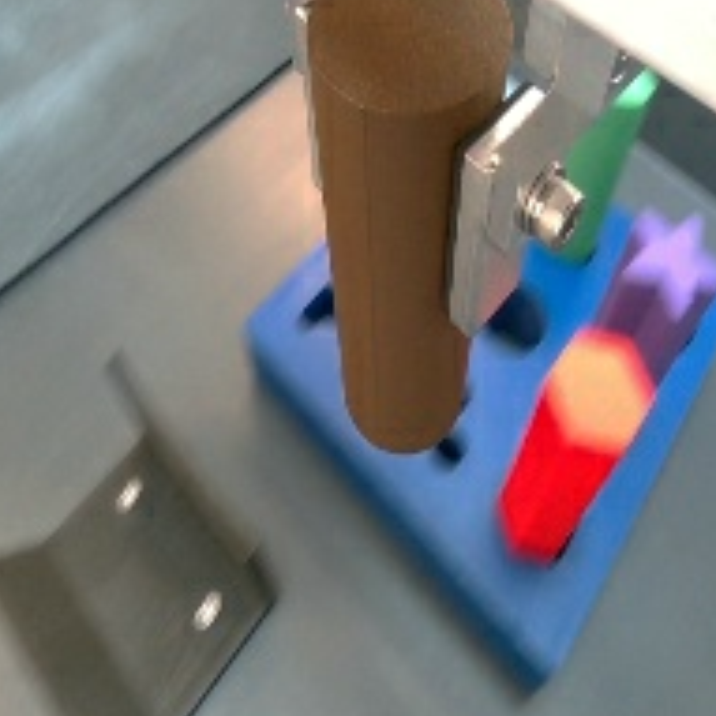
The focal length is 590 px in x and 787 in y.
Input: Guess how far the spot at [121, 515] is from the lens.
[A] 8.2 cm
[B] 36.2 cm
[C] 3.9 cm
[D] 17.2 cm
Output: B
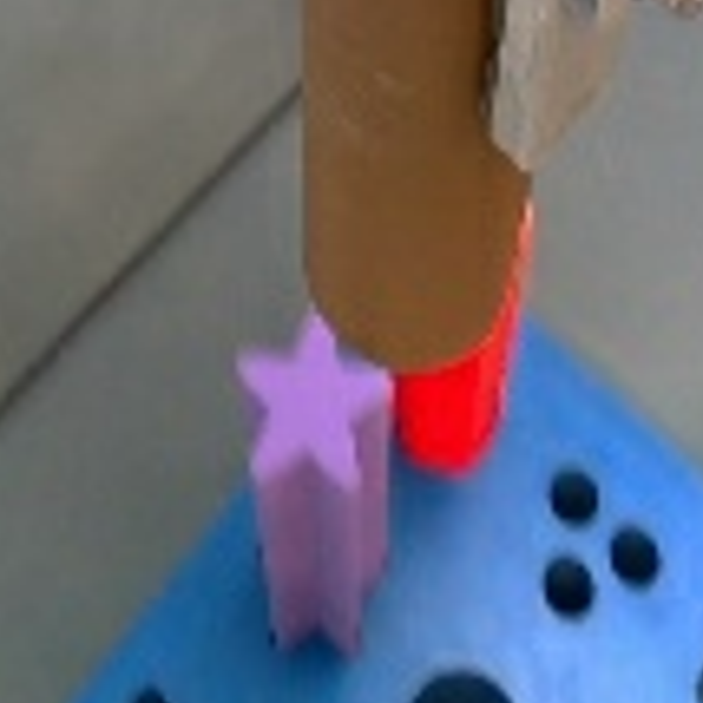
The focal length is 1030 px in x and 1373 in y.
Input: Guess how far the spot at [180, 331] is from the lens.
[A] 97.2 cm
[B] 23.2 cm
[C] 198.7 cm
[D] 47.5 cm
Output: D
